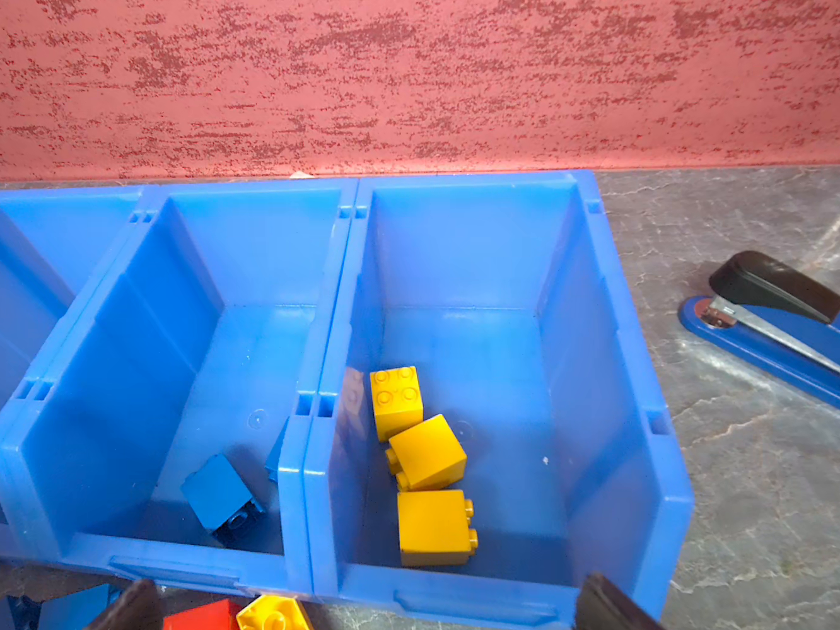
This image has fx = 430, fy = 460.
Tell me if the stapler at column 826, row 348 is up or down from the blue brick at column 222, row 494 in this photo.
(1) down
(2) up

(2)

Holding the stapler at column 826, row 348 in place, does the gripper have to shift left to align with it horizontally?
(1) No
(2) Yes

(1)

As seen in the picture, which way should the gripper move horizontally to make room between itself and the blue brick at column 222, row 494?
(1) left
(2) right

(2)

